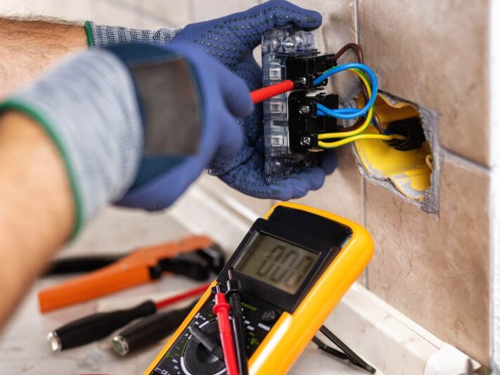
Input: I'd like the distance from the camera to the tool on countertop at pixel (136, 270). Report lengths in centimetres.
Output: About 97.7 centimeters.
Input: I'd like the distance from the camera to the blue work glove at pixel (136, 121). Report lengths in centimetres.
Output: About 61.4 centimeters.
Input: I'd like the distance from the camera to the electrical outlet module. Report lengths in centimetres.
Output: About 77.2 centimeters.
